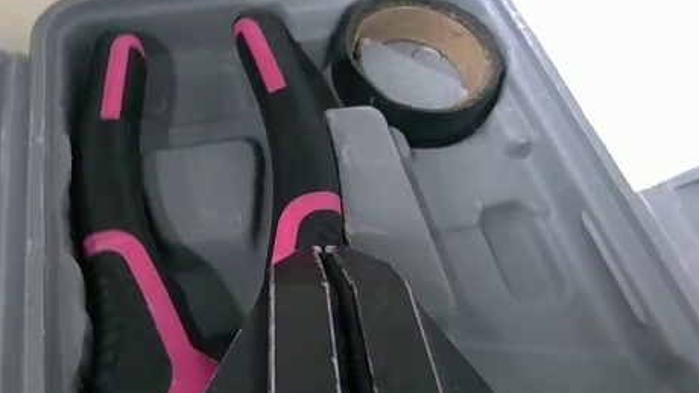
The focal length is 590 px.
<question>Tell me if the dark tape roll at pixel (433, 119) would slide into a 0.02 meters opening without touching the sides. Write 1 for yes and 0 for no.</question>
<answer>0</answer>
